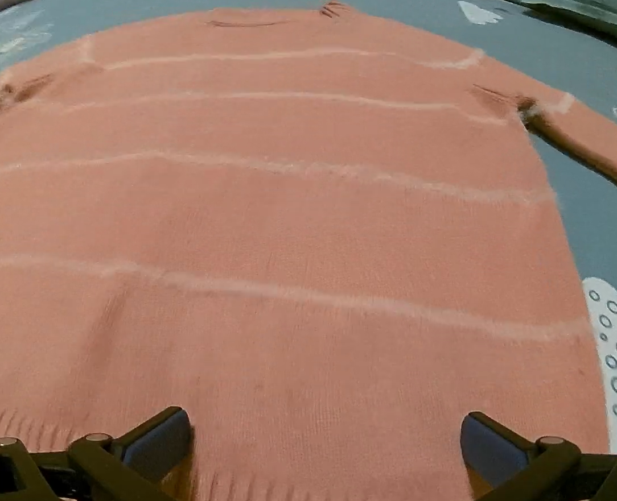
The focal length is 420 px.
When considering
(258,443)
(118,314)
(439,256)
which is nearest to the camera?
(258,443)

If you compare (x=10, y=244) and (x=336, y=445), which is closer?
(x=336, y=445)

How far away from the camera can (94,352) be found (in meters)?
0.153

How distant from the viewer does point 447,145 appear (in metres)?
0.251

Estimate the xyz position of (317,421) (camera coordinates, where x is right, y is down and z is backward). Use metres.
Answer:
(0.003, 0.059, -0.139)

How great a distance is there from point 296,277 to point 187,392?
0.066 m

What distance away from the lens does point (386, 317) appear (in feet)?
0.545

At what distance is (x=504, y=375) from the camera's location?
149 mm

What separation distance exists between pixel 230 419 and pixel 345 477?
4.5cm

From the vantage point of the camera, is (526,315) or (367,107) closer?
(526,315)

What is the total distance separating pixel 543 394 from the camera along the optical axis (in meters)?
0.143

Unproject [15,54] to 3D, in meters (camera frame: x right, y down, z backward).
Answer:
(-0.435, -0.314, -0.472)

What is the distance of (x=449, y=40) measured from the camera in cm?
40.5

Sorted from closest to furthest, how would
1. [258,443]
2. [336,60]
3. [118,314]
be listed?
1. [258,443]
2. [118,314]
3. [336,60]

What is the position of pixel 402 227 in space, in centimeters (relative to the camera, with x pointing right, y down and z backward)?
(4.5, -1.2, -20.1)

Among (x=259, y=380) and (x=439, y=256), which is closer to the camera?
(x=259, y=380)

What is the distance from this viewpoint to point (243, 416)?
5.47 inches

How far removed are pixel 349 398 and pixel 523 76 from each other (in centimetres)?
37.7

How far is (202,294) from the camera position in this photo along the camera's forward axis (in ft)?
0.563

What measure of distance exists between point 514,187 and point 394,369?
141 millimetres

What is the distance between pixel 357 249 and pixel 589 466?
0.446ft

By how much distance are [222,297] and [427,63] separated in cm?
28.8

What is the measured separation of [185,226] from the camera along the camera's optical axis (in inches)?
7.82
